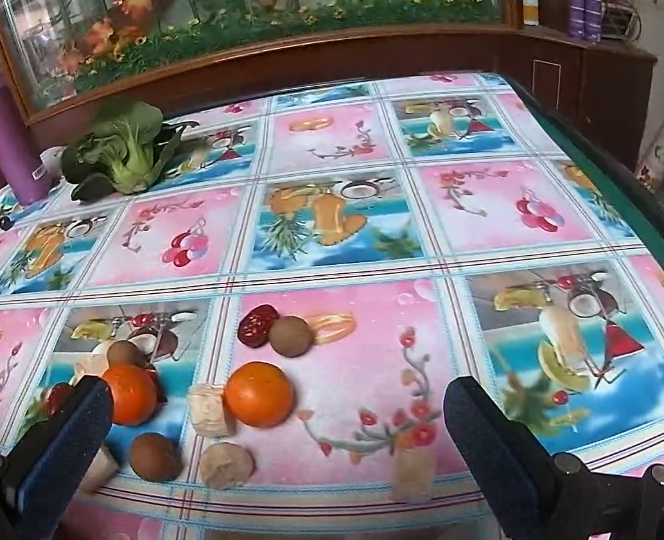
Prompt: the spot at pixel (x=173, y=24) vs the spot at pixel (x=401, y=123), which is further away
Response: The spot at pixel (x=173, y=24).

Prompt: the spot at pixel (x=432, y=26) vs the spot at pixel (x=517, y=247), which is further away
Response: The spot at pixel (x=432, y=26).

Prompt: the spot at pixel (x=27, y=56) vs the spot at pixel (x=124, y=312), which is further away
Response: The spot at pixel (x=27, y=56).

Prompt: Compute the depth of the spot at pixel (x=297, y=74) in camera coordinates.
Response: 43.7 in.

Prompt: I'm wondering how far the spot at pixel (x=27, y=56) is from the spot at pixel (x=517, y=247).
Response: 63.5 in.

Prompt: Say how far the spot at pixel (x=124, y=312) is from the spot at pixel (x=401, y=123).
Response: 13.7 in.

